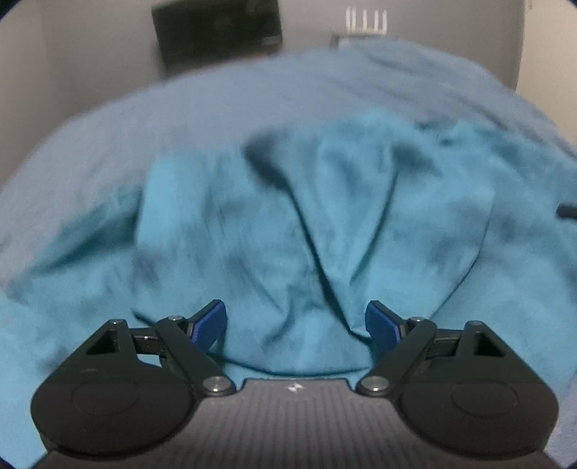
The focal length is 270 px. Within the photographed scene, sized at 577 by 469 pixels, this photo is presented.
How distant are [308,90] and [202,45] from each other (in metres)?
1.345

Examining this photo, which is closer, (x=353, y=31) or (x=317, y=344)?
(x=317, y=344)

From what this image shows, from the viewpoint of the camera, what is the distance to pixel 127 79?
1442 mm

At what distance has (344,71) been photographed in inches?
21.57

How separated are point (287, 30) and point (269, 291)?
1827mm

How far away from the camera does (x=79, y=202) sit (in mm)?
327

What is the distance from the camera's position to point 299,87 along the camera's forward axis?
0.504m

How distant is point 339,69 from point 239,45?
116.8 centimetres

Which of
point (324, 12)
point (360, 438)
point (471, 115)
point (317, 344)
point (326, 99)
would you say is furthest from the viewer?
point (324, 12)

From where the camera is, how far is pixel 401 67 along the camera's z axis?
545 millimetres

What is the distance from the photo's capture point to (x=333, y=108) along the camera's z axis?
0.407 metres

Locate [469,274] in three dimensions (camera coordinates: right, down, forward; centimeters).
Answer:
(13.7, 2.8, 17.4)

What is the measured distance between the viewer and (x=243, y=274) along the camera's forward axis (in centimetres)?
17.9

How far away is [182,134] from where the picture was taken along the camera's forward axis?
424 mm

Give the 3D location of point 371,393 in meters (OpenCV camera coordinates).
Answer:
(0.019, 0.038, 0.057)

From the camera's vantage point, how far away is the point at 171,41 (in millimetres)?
1209

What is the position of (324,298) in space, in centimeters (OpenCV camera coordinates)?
(1.9, 3.7, 16.4)

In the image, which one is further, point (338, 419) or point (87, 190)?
point (87, 190)

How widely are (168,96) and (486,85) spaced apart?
2.724 ft

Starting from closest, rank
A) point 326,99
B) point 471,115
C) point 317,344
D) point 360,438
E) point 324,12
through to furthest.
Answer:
point 360,438, point 317,344, point 471,115, point 326,99, point 324,12

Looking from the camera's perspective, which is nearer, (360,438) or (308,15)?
(360,438)

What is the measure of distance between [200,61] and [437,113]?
159.6 cm

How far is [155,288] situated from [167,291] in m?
0.011
